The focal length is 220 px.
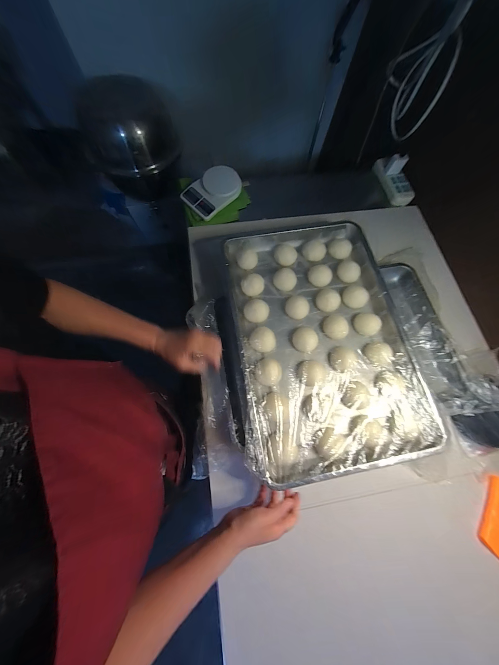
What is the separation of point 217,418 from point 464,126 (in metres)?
1.073

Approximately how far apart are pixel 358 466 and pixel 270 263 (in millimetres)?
516

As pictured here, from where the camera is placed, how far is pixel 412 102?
0.734m

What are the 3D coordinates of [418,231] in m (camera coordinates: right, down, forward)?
(0.572, -0.344, 0.740)

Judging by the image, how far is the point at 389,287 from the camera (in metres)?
0.678

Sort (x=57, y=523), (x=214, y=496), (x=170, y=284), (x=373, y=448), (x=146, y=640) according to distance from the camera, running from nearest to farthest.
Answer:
(x=57, y=523), (x=146, y=640), (x=373, y=448), (x=214, y=496), (x=170, y=284)

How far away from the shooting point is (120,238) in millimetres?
1619

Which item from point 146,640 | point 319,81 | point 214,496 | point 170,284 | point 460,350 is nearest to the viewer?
point 146,640

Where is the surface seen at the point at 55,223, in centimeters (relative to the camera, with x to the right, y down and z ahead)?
(-144.7, -81.3, 162.5)

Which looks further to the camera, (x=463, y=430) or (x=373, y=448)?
(x=463, y=430)

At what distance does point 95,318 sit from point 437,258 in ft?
3.133

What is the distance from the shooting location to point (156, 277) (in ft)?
5.610

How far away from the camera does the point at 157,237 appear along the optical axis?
1.308 meters

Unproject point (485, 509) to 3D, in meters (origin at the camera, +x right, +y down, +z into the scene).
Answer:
(0.524, 0.394, 0.485)

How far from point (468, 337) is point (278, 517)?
2.315 ft

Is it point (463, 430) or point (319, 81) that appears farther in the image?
point (319, 81)

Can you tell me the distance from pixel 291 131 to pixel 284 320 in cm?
137.9

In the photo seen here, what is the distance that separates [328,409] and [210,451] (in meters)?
0.281

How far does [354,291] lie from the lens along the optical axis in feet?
1.820

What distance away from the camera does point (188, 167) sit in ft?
3.737

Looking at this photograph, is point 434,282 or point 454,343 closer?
point 454,343

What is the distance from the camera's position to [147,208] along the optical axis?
3.570 feet

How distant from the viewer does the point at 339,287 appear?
60.8 centimetres
